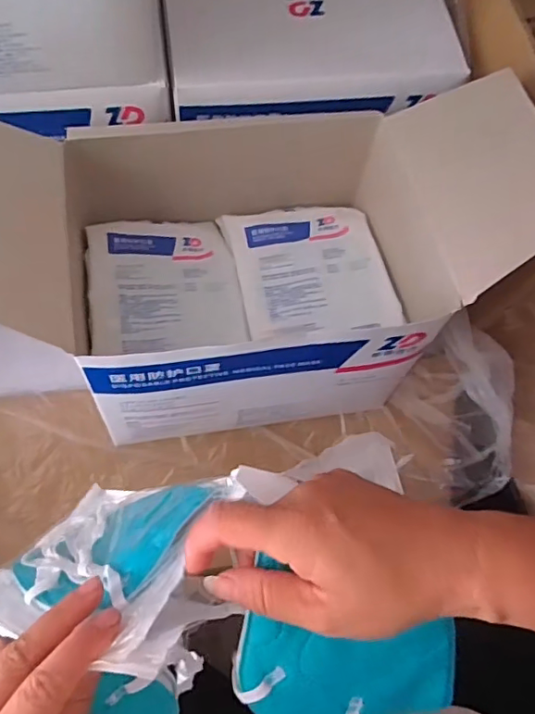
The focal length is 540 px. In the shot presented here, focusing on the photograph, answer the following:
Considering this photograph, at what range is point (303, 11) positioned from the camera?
0.508 m

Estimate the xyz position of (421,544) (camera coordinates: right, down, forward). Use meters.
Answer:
(0.067, 0.082, 0.238)

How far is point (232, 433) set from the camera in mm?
531

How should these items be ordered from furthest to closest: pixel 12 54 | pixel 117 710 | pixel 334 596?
pixel 12 54 → pixel 117 710 → pixel 334 596

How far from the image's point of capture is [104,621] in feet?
0.789

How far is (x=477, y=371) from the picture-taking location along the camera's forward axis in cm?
54.0

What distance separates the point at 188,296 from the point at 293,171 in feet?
0.522

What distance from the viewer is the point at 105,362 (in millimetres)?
346

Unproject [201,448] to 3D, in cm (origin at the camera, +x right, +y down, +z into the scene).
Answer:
(-6.6, 9.1, 52.2)

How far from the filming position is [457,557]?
0.775ft

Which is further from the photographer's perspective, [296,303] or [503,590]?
[296,303]

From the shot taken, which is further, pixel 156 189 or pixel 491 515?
pixel 156 189

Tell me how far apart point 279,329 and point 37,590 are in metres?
0.269

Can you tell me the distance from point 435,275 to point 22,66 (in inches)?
13.92

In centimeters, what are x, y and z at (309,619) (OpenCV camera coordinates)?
(1.8, 11.6, 23.5)

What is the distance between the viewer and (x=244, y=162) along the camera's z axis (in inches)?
19.69

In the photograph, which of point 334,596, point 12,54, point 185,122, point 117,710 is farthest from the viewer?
point 185,122

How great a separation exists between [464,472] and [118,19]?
0.534 meters

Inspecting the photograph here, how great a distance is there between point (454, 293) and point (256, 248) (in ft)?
0.608

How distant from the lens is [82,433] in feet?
1.625

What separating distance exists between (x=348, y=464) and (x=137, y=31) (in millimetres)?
353

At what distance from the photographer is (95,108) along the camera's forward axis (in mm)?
461

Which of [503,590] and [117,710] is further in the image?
[117,710]
